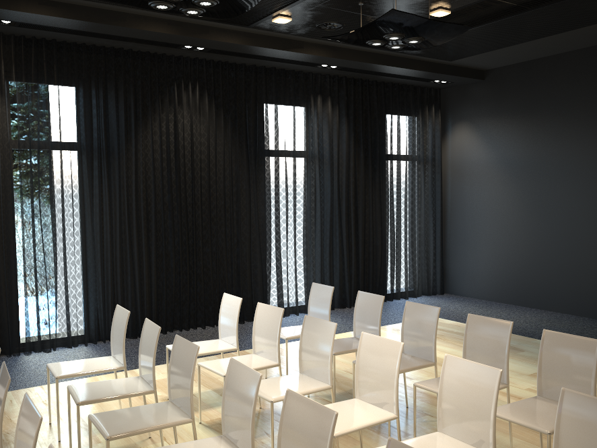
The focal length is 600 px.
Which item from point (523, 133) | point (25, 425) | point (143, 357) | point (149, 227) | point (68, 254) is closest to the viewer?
point (25, 425)

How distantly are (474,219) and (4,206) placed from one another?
685 cm

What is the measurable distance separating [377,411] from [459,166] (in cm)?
719

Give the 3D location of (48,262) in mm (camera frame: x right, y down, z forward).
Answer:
(-2817, 434, 6798)

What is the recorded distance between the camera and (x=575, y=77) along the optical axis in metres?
8.15

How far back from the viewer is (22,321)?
6575 millimetres

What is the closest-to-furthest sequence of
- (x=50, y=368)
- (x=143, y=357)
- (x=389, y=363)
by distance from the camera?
1. (x=389, y=363)
2. (x=143, y=357)
3. (x=50, y=368)

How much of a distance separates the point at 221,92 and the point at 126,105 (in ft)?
4.04

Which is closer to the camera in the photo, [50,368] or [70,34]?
[50,368]

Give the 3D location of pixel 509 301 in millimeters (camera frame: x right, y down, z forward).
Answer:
(3282, 1202, 9177)

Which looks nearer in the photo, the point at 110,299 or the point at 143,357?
the point at 143,357

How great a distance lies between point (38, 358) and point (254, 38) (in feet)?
14.4

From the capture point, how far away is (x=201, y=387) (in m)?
5.42

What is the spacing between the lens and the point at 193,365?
3.40 metres

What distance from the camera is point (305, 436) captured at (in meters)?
2.45

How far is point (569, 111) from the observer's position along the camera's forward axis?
324 inches

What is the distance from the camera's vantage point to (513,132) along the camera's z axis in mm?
9030

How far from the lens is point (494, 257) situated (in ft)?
30.8

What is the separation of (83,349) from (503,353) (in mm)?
4844

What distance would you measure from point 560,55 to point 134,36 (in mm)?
5733

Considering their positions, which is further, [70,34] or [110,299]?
[110,299]

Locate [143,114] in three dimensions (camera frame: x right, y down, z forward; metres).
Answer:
(-1.87, -1.32, 7.25)

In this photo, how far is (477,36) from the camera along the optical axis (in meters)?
7.42
